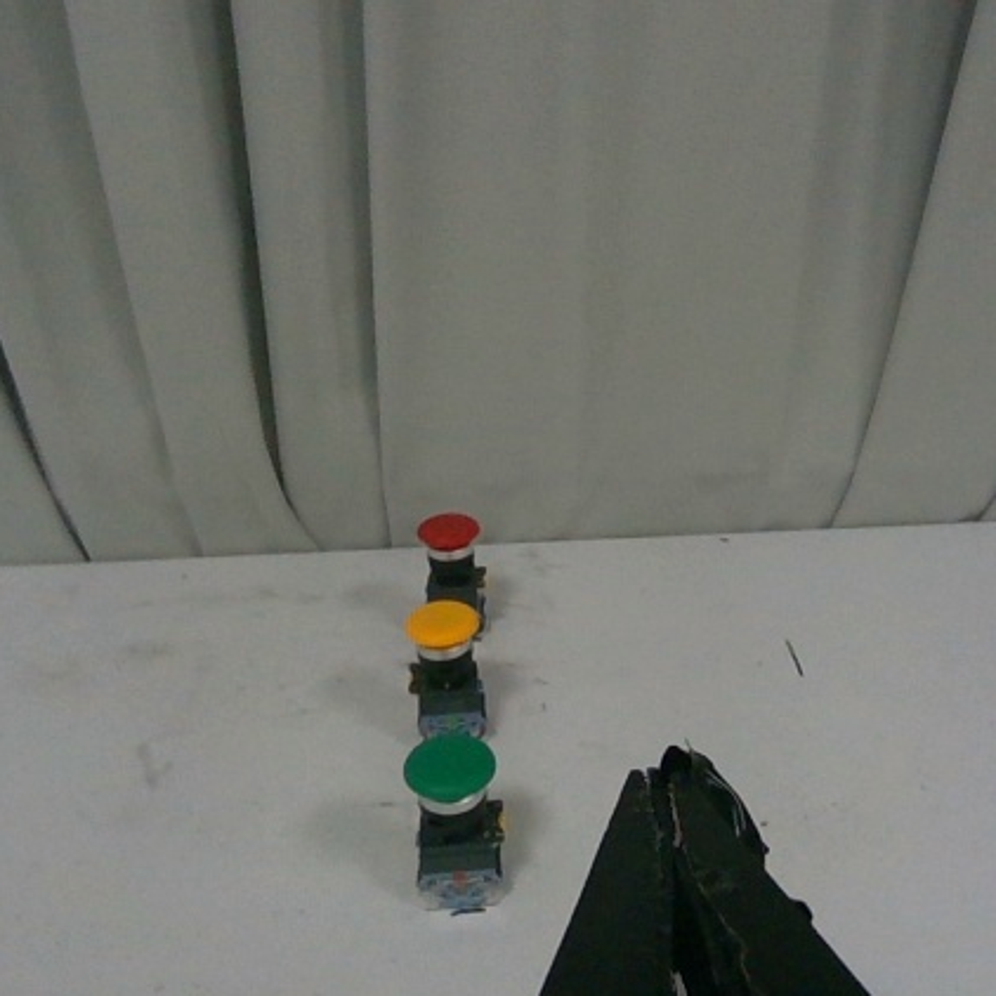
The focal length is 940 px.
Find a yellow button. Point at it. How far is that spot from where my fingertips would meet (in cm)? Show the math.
Where the fingertips would meet: pixel (619, 789), depth ~ 10.0 cm
Yellow button: pixel (440, 624), depth ~ 47.9 cm
Forward = object depth - fingertip depth = 47.9 - 10.0 = 37.9 cm
Right of the fingertips ~ -6.2 cm
Down from the fingertips ~ 0.1 cm
Total distance = sqrt(forward**2 + right**2 + down**2) = sqrt(37.9**2 + (-6.2)**2 + 0.1**2) = 38.4 cm
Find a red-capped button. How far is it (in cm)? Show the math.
Pixel: (444, 532)
Opposite edges: (418, 532), (477, 532)
Apparent span = 477 - 418 = 59 px
Physical span ~ 3.6 cm
Depth = focal length * physical span / apparent span = 940 * 3.6 / 59 = 57.4 cm
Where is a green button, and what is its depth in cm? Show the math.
Pixel: (451, 768)
Opposite edges: (407, 782), (492, 753)
Apparent span = sqrt((492 - 407)**2 + (782 - 753)**2) = 90 px
Physical span ~ 3.7 cm
Depth = focal length * physical span / apparent span = 940 * 3.7 / 90 = 38.6 cm
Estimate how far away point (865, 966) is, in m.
0.390
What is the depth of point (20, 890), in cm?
43.6
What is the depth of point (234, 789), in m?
0.492
